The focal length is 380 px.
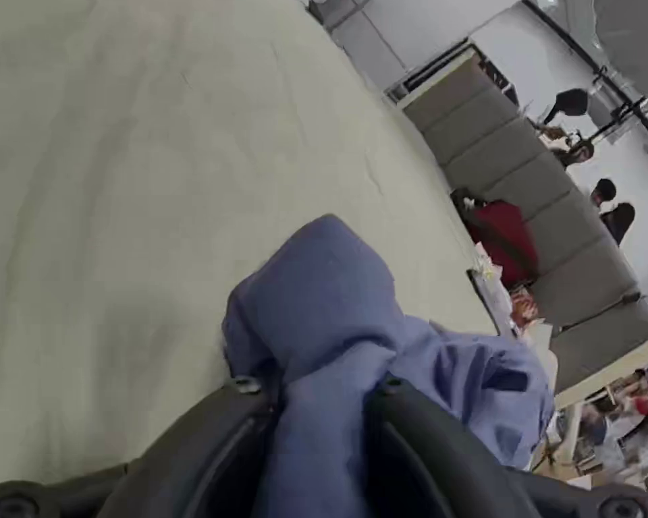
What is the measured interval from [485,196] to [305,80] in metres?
0.851

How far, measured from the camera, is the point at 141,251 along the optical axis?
5.15 inches

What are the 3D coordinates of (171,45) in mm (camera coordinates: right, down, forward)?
(-104, -140, 217)

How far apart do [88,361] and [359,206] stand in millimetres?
299

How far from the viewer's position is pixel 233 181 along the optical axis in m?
0.204

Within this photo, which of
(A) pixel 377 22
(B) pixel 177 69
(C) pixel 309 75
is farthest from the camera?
(A) pixel 377 22

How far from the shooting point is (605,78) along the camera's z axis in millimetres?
5320

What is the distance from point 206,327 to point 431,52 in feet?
10.007

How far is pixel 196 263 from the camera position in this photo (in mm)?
152

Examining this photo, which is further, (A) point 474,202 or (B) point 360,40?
(B) point 360,40

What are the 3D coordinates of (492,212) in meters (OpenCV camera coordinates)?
(0.473, -0.118, 1.007)

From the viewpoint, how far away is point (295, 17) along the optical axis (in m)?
0.701

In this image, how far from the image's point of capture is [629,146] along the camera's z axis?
5.303 m

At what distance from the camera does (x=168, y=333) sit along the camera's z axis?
0.125 meters

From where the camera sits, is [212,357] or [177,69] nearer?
[212,357]

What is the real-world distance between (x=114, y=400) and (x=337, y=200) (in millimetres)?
255

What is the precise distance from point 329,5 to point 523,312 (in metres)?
3.526

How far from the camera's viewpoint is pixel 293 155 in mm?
295

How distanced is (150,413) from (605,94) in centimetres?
804.8

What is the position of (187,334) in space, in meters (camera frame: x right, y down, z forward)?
(-0.048, 0.028, 0.132)

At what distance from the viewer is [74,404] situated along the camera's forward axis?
0.282ft

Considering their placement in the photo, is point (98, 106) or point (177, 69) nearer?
point (98, 106)

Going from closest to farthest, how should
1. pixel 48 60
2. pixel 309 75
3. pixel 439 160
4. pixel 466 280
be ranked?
pixel 48 60
pixel 309 75
pixel 466 280
pixel 439 160
